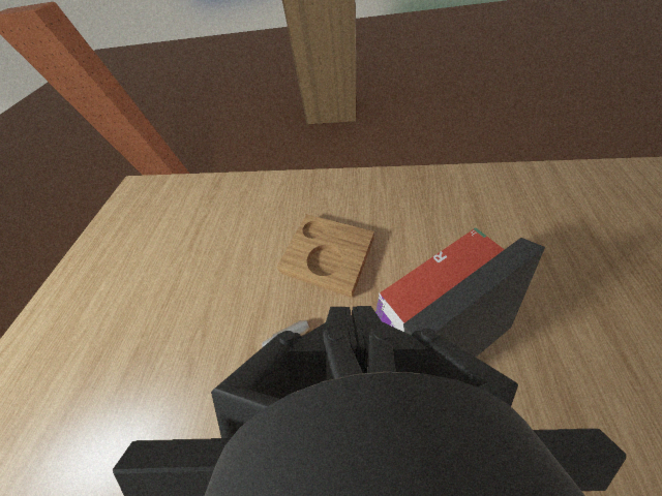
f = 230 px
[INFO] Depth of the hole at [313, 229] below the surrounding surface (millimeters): 6
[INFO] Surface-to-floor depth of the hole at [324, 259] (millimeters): 10
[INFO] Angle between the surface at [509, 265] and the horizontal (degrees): 19
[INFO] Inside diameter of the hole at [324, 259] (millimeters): 45
